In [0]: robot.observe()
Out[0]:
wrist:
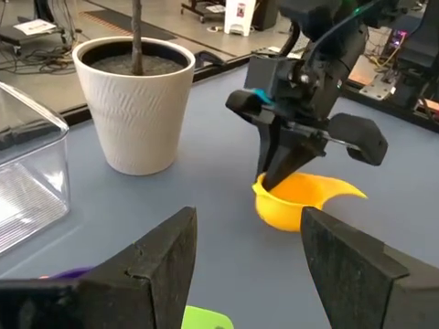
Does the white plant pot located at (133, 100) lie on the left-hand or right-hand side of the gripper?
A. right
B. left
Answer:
B
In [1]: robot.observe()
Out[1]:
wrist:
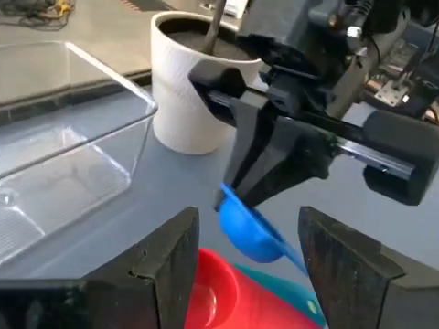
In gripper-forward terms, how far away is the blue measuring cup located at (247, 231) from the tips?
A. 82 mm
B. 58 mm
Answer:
B
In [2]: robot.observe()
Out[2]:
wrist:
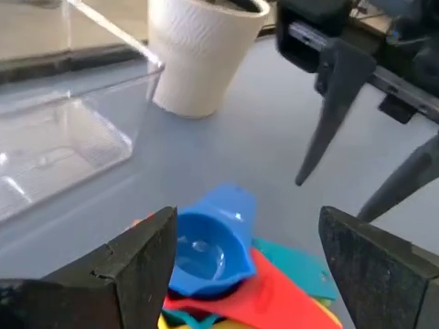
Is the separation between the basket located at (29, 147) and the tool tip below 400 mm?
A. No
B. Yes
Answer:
B
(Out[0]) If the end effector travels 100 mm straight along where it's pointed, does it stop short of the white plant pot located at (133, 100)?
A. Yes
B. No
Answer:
A
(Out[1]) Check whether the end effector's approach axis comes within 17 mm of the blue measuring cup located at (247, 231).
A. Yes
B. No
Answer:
B
